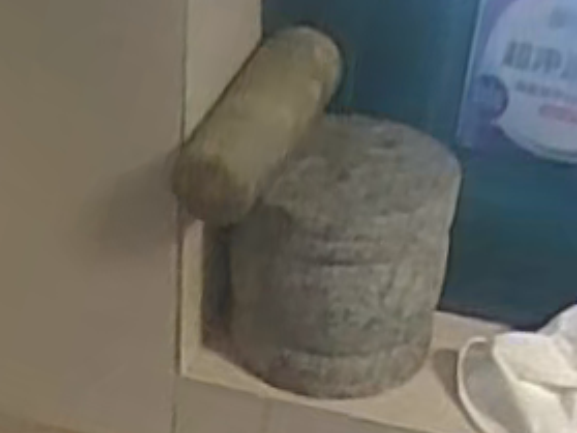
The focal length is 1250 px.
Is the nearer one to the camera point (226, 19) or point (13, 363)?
point (13, 363)

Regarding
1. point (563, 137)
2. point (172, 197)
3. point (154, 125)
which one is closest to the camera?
point (172, 197)

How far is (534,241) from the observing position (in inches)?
26.43

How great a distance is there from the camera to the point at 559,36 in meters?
0.695

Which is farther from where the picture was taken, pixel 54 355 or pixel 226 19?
pixel 226 19

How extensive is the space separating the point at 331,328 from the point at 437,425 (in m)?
0.070

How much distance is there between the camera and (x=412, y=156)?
1.998ft

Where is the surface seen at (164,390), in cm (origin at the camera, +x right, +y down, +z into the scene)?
(-6.3, 8.8, 62.9)

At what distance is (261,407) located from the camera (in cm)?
61.7

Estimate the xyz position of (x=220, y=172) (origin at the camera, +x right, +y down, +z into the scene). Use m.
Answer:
(-0.030, -0.019, 0.543)

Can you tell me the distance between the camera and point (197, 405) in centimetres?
62.7

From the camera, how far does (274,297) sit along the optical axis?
588 millimetres

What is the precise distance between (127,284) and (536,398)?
21.1 cm

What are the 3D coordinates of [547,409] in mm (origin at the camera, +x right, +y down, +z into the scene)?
(129, 96, 629)

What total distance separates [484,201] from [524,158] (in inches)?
1.63

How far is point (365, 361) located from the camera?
609mm

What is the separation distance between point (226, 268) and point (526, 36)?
235 millimetres

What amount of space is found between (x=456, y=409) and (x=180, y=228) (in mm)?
163

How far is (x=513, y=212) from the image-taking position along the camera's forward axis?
0.670 metres

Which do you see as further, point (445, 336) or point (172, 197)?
point (445, 336)

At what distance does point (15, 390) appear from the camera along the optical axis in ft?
2.148

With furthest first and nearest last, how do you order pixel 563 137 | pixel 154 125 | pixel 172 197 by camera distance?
pixel 563 137, pixel 154 125, pixel 172 197

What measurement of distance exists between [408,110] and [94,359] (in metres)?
0.656
